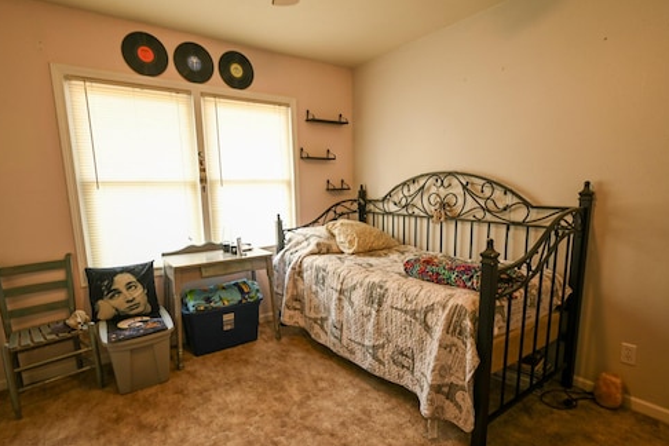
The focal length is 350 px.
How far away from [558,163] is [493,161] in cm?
42

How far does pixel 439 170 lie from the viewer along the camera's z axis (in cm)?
290

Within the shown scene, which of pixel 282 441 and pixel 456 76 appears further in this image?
pixel 456 76

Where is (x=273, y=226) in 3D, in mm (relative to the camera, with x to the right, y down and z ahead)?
(-584, 47, 3370)

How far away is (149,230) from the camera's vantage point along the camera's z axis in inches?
108

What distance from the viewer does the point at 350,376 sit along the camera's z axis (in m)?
2.30

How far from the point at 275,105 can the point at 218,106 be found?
53 centimetres

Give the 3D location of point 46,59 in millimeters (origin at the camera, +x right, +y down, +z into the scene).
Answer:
(-1838, -1028, 2321)

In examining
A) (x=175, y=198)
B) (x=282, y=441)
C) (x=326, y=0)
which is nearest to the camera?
(x=282, y=441)

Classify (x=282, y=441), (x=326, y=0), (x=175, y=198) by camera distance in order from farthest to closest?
(x=175, y=198)
(x=326, y=0)
(x=282, y=441)

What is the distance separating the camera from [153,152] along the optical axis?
2754 millimetres

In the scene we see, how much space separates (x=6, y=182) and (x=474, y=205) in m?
3.14

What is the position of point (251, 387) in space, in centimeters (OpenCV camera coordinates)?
(-53, 106, 218)

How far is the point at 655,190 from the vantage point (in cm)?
183

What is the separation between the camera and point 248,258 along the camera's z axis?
2.70 metres

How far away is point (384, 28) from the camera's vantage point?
2.80 m

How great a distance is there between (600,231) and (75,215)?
3.34 m

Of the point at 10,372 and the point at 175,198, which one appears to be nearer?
the point at 10,372

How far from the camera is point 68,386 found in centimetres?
224

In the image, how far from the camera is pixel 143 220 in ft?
8.96

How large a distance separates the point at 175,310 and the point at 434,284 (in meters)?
1.76

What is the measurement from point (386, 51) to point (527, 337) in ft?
8.70
